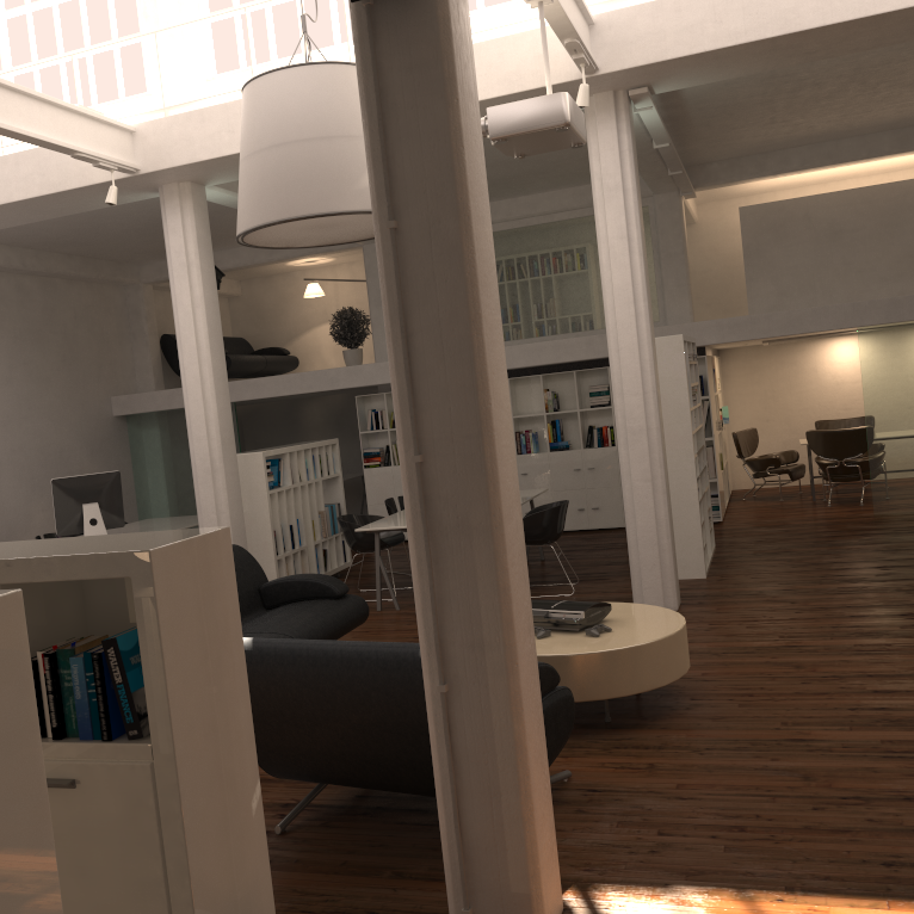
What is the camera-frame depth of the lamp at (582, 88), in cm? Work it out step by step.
Edge pixels: (585, 64), (581, 109)
Real size parallel to the image plane ≈ 37.9 cm
Size in pixels = √((585 - 581)² + (109 - 64)²) = 45 px
Focal length ≈ 1060 px
Depth = focal length · real size / size in pixels = 1060 · 37.9 / 45 = 892.8 cm
